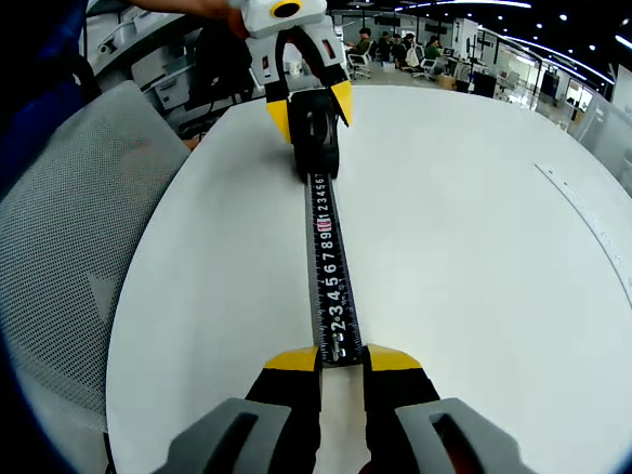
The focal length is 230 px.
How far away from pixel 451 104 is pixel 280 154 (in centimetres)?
43.9

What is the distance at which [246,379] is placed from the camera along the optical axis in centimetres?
11.9

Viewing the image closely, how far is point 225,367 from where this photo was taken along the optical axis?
0.409ft

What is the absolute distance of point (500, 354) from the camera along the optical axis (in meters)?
0.100

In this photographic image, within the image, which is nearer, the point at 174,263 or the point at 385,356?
the point at 385,356

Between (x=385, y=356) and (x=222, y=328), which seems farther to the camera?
(x=222, y=328)

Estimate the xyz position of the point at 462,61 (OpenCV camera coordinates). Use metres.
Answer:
(2.789, -3.554, 2.830)

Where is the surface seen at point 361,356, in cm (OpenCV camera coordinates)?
(2.2, 6.1, 10.5)

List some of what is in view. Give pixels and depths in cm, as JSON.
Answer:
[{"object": "tape measure", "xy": [312, 131], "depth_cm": 20.0}]

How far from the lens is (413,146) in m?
0.271

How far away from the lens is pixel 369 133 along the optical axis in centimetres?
30.5

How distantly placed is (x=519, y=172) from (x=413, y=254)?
24.8cm

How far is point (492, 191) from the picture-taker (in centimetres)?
20.1

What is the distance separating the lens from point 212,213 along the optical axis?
0.225m

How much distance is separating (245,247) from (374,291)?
4.39 inches

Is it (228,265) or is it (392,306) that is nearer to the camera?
(392,306)

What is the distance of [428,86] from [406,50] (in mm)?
1557

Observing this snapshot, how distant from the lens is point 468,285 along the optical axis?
0.139m
